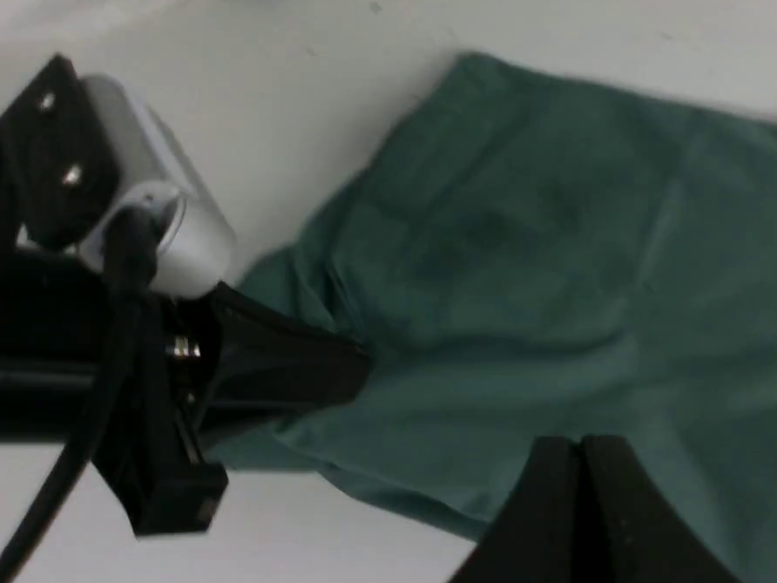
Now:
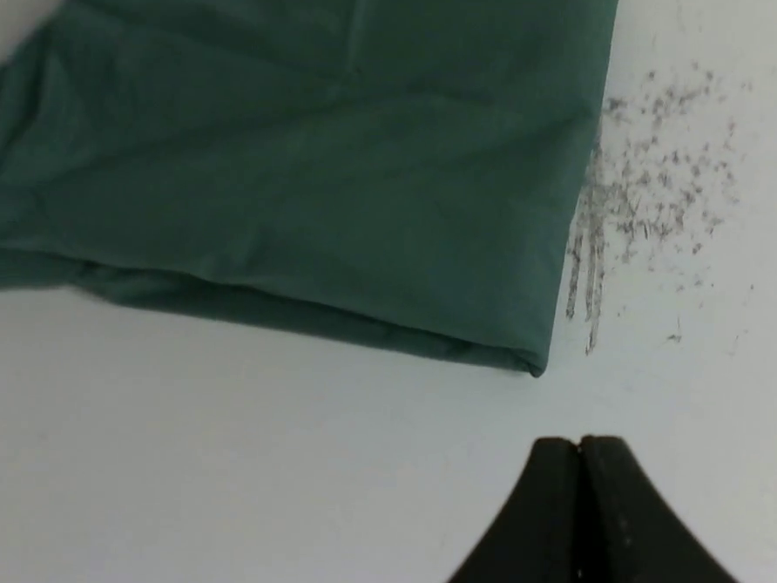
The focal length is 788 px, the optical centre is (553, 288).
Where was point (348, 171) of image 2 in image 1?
[621, 413]
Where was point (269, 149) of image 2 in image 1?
[535, 370]
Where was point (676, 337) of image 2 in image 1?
out of view
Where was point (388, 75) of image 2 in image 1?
[679, 291]
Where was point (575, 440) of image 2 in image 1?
on the gripper
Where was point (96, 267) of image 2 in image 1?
[346, 474]
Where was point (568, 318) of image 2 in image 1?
out of view
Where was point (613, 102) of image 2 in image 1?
out of view
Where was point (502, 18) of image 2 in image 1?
out of view
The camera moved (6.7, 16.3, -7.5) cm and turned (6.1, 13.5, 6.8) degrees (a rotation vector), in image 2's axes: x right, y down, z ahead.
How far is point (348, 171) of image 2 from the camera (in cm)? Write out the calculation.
Same point in image 1: (621, 413)
Lens distortion: small
With the camera's turn undone = (621, 413) rotated by (-6.1, -13.5, -6.8) degrees = (454, 504)
Shift in y = 504 - 171 = 333 px
Pixels from centre = 504 - 288 = 216 px
Depth = (focal length * move down - pixels from centre * move ahead) / shift = (788 * 16.3 - 216 * (-7.5)) / 333 = (12844.4 - (-1620)) / 333 = 14464.4 / 333 = 43.4 cm
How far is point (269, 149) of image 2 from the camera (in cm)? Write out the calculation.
Same point in image 1: (535, 370)
Lens distortion: small
With the camera's turn undone = (535, 370) rotated by (-6.1, -13.5, -6.8) degrees = (359, 473)
Shift in y = 473 - 149 = 324 px
Pixels from centre = 473 - 288 = 185 px
Depth = (focal length * move down - pixels from centre * move ahead) / shift = (788 * 16.3 - 185 * (-7.5)) / 324 = (12844.4 - (-1387.5)) / 324 = 14231.9 / 324 = 43.9 cm
